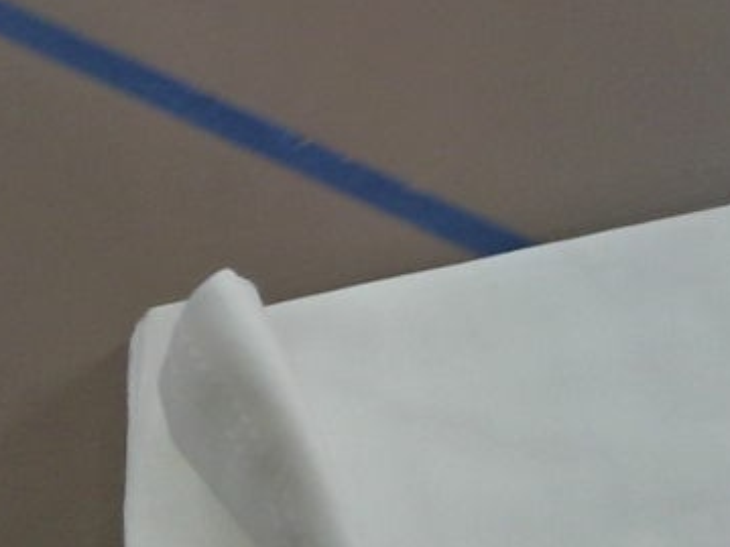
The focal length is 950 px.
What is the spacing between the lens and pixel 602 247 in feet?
0.844

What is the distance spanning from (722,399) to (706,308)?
24mm

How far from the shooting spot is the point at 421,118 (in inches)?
10.30

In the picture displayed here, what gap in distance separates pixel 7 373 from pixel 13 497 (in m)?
0.030

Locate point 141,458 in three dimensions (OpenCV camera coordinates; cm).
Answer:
(-5.5, 4.5, 23.3)

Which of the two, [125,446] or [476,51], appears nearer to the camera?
[125,446]

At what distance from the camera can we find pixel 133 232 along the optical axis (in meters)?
0.246

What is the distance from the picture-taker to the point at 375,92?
0.262 m

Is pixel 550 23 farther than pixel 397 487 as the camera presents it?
Yes

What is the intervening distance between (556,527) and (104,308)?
0.124 meters

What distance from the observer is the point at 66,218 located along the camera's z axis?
24.4 cm

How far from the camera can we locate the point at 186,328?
0.233 m

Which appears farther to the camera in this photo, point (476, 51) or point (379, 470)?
point (476, 51)

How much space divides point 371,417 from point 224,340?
4.2 cm

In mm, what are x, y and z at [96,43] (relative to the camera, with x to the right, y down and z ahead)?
(-75, -64, 256)

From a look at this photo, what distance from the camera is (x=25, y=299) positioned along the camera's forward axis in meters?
0.238

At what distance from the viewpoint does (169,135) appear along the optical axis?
253mm

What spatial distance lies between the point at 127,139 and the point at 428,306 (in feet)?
0.302

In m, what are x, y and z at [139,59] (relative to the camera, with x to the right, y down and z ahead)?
(-0.063, -0.059, 0.256)

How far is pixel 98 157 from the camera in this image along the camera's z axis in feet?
0.816

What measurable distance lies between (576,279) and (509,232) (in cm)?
2.1
